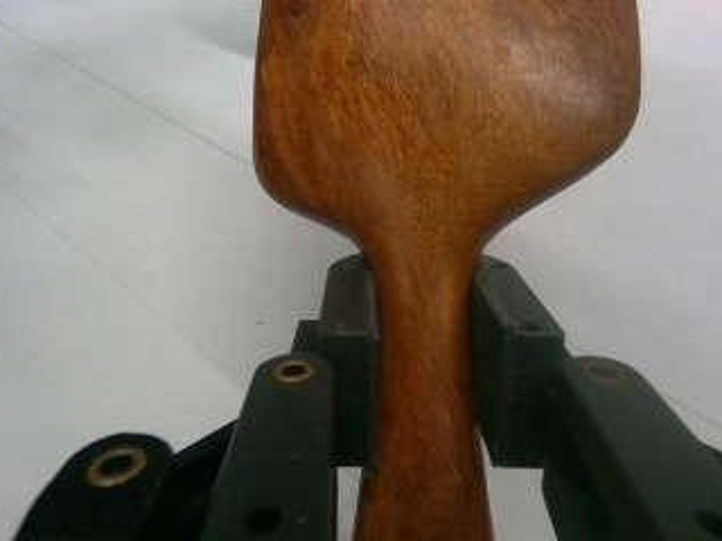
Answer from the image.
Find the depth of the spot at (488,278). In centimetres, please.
9.1cm.
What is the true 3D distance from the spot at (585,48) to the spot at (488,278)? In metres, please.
0.044m.
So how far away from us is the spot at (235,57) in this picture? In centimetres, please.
33.0cm.
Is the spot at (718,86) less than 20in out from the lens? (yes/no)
Yes.
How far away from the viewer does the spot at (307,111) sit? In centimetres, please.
9.1cm.
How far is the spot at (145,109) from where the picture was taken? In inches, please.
12.5in.
